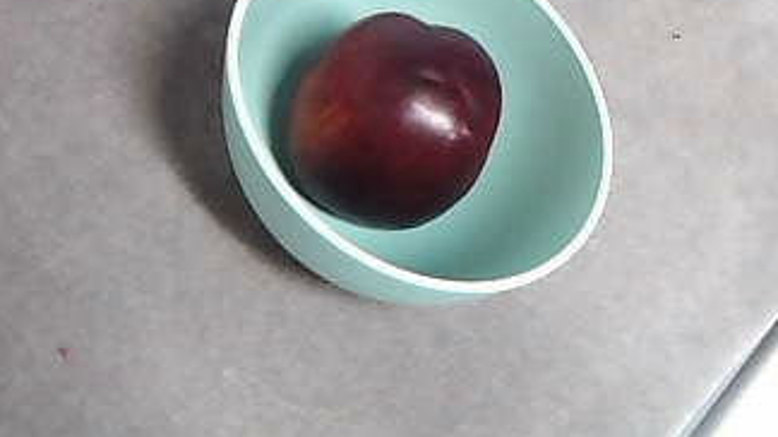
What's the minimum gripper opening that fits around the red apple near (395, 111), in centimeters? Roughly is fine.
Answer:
~6 centimeters
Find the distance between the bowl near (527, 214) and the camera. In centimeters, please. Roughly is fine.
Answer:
~34 centimeters
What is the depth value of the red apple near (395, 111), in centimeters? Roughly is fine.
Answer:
~30 centimeters
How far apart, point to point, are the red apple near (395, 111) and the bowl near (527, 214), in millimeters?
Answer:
~60 millimeters
